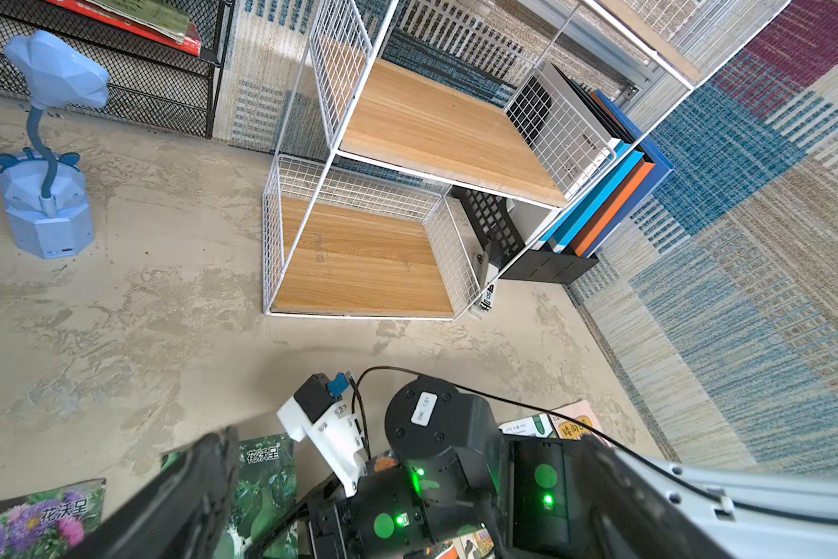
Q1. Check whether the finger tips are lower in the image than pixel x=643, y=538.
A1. no

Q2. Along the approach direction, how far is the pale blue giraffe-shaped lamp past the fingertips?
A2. 0.250 meters

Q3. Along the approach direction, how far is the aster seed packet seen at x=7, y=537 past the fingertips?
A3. 0.072 meters

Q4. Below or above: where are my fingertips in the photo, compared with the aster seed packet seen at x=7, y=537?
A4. above

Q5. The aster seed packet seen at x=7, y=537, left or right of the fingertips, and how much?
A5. 0.275 meters to the left

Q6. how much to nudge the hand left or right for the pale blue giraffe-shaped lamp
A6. 0.328 meters to the left

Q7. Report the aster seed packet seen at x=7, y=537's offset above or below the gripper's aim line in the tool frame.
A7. 0.190 meters down

